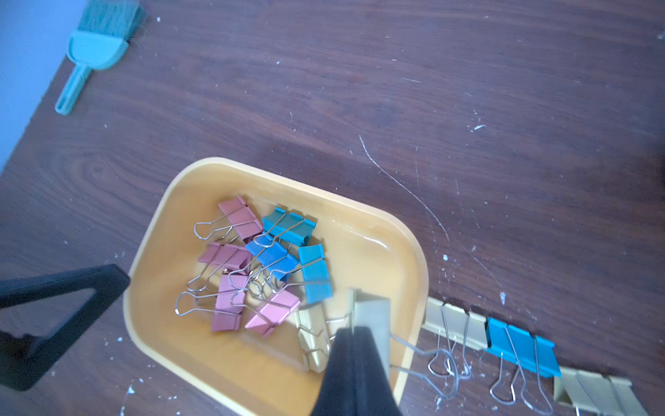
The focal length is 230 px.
**Question:** Estimate the distance from the camera to the yellow clip located at 372,314. Reply in plain English.
**Answer:** The yellow clip located at 372,314 sits about 10.0 cm away.

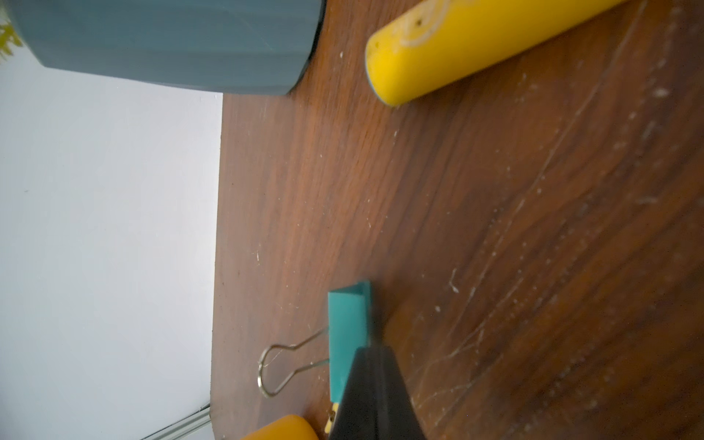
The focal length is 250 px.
**Question:** Estimate the distance from the camera to the teal binder clip located at 348,323. Reply in plain English.
**Answer:** The teal binder clip located at 348,323 sits about 11.6 cm away.

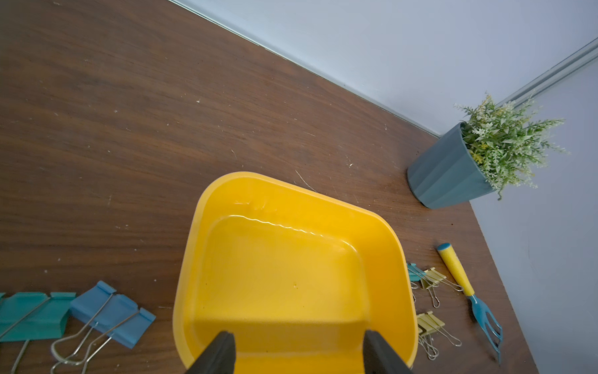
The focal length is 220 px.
**Question:** Estimate the distance from the camera to the bright yellow plastic storage box located at 287,268. Reply in plain English.
**Answer:** The bright yellow plastic storage box located at 287,268 sits about 25.9 cm away.

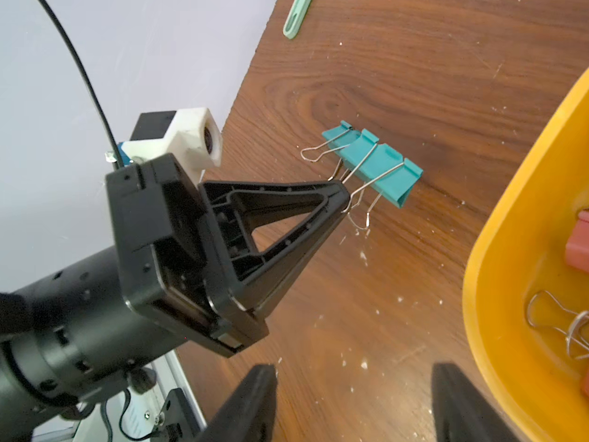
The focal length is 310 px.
**Question:** Estimate the distance from the camera to the storage box located at 508,237. Reply in plain English.
**Answer:** The storage box located at 508,237 sits about 13.5 cm away.

